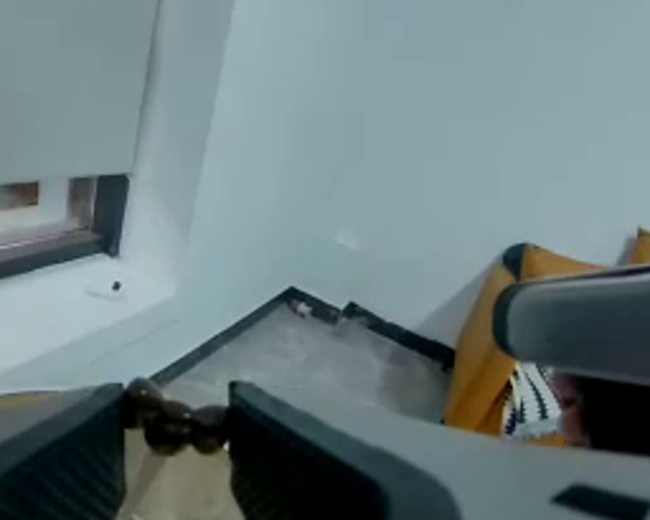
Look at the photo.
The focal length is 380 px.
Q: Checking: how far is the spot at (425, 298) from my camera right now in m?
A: 1.84 metres
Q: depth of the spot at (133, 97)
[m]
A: 0.78 metres
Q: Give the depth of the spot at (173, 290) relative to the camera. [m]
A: 0.96 metres
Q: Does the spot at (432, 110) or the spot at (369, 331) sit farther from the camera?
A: The spot at (369, 331)
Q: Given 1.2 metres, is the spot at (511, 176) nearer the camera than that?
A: No
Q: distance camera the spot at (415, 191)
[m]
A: 1.72 metres
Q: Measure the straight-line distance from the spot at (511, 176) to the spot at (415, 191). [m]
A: 0.40 metres
